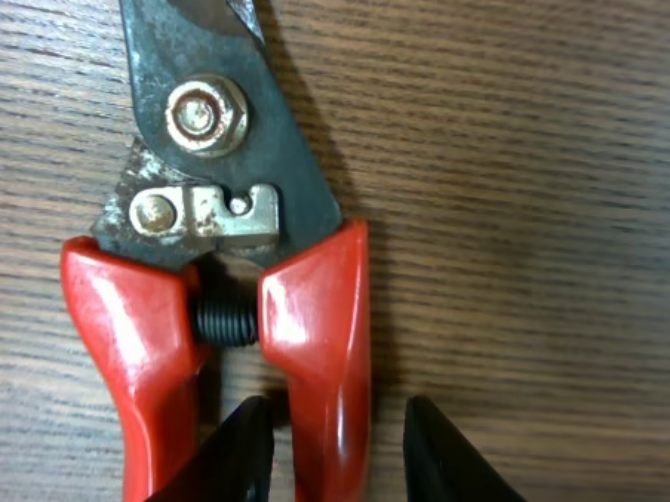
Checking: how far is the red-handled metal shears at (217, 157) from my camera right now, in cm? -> 7.4 cm
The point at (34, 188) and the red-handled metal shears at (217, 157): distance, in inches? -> 1.5 in
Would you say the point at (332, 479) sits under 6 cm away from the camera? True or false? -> false
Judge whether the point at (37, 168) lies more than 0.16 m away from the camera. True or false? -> false
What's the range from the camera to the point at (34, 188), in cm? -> 8.7 cm
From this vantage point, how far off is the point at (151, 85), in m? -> 0.073 m
